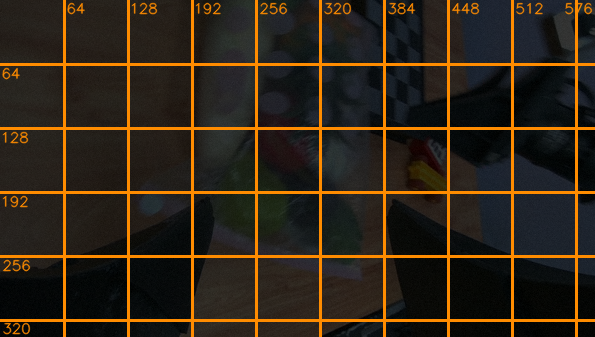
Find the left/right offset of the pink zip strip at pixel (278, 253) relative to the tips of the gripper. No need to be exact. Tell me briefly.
Something like 22mm left.
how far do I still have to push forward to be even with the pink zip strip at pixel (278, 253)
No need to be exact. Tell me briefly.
Close to 43mm.
